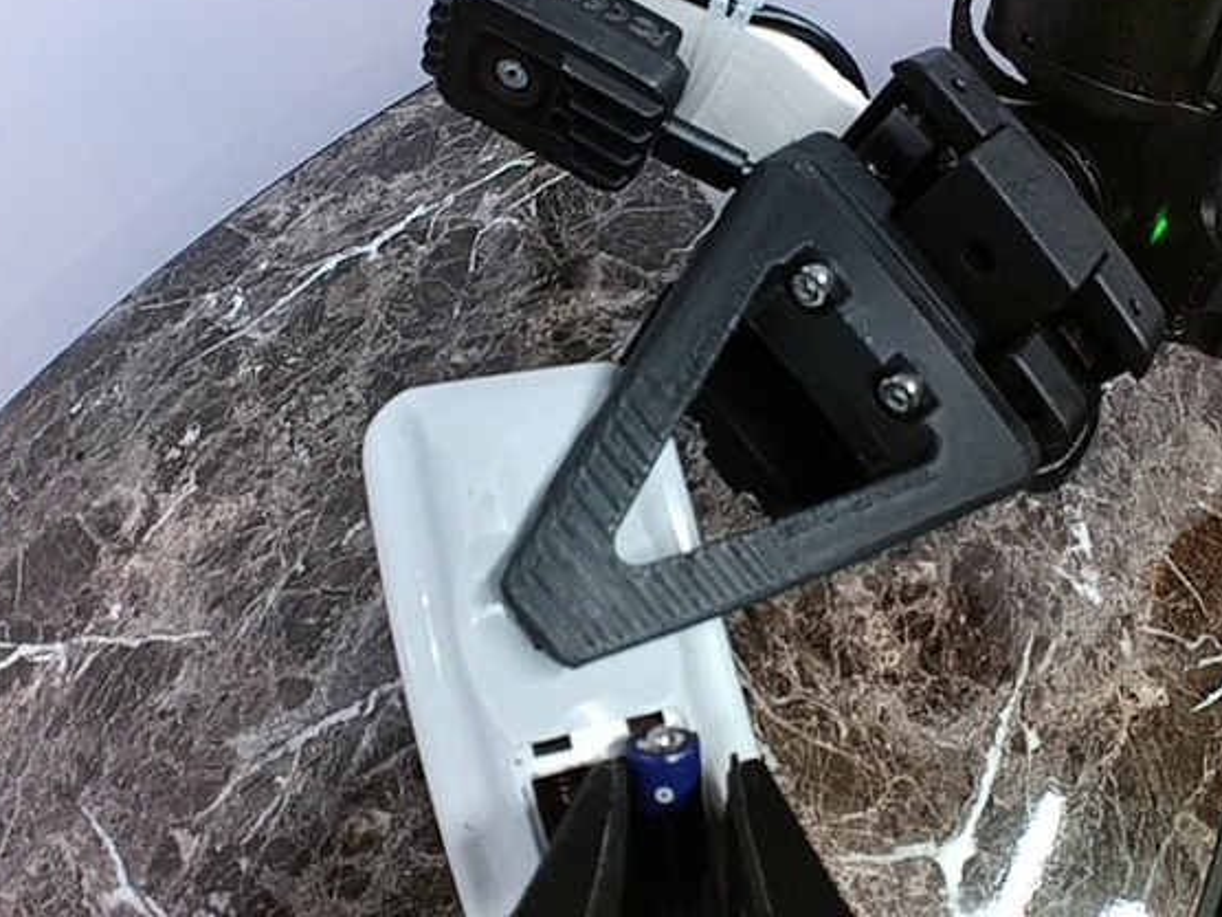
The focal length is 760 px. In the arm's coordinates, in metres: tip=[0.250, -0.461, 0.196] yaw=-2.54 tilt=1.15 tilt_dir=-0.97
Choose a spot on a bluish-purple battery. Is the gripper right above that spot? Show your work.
Bluish-purple battery: at (660, 768)
Spot straight below the gripper: (675, 889)
Error right in the image ≈ -0.002 m
Error up in the image ≈ 0.002 m
Image right, in the arm's axes = (cos(yaw), sin(yaw)) = (cos(-2.54), sin(-2.54)) = (-0.824, -0.566)
Image up, in the arm's axes = (-sin(yaw), cos(yaw)) = (0.566, -0.824)
Move = error right · image right + error up · image up = -0.002 · (-0.824, -0.566) + 0.002 · (0.566, -0.824) = (0.003, -0.001) m
Target = tip + move = (0.250, -0.461) + (0.003, -0.001) = (0.253, -0.462) m
Distance to move = √(0.003² + (-0.001)²) = 0.003 m
Lined up (within 0.02 m)? 0.003 < 0.02, so yes
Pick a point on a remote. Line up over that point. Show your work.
Remote: at (471, 566)
Spot straight below the gripper: (675, 889)
Error right in the image ≈ -0.027 m
Error up in the image ≈ 0.027 m
Image right, in the arm's axes = (cos(yaw), sin(yaw)) = (cos(-2.54), sin(-2.54)) = (-0.824, -0.566)
Image up, in the arm's axes = (-sin(yaw), cos(yaw)) = (0.566, -0.824)
Move = error right · image right + error up · image up = -0.027 · (-0.824, -0.566) + 0.027 · (0.566, -0.824) = (0.038, -0.007) m
Target = tip + move = (0.250, -0.461) + (0.038, -0.007) = (0.288, -0.468) m
Distance to move = √(0.038² + (-0.007)²) = 0.039 m
Already lined up (within 0.02 m)? 0.039 ≥ 0.02, so no
